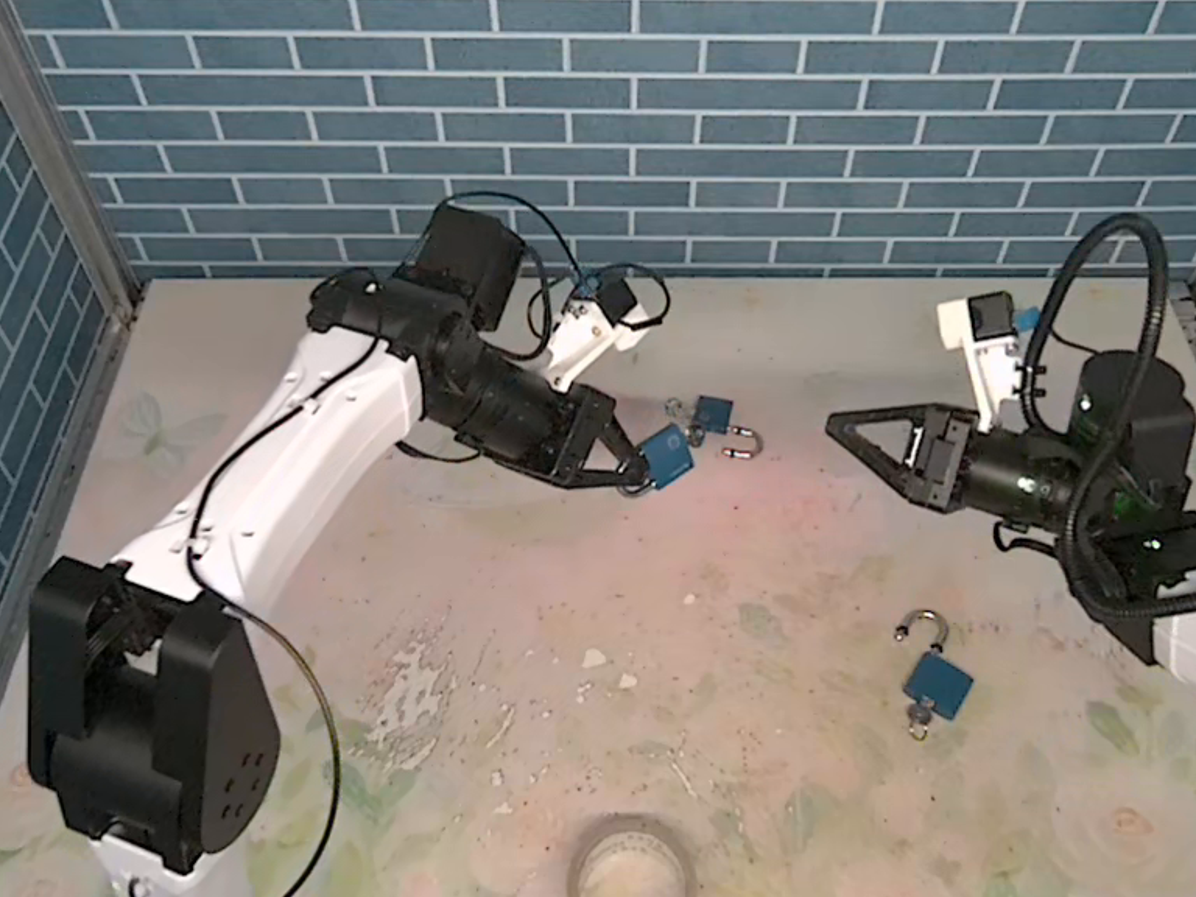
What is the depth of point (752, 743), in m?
0.92
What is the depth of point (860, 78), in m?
1.07
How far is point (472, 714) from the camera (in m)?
0.93
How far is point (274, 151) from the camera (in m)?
1.13
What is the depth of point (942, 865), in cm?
85.9
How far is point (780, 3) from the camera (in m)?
1.01
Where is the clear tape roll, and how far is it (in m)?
(633, 879), 0.848 m
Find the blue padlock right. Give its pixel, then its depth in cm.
(935, 684), 94.2 cm
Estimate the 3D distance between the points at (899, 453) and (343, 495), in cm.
65.8
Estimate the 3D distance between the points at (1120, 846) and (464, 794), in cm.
50.2
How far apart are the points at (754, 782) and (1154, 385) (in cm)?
43.7
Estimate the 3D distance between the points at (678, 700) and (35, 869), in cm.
50.3
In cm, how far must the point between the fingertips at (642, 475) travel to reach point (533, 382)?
12.1
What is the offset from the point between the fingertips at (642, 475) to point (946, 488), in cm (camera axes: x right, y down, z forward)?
19.1, 0.1, -9.2
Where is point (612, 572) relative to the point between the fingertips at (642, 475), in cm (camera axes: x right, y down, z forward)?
-2.3, 10.0, 19.9
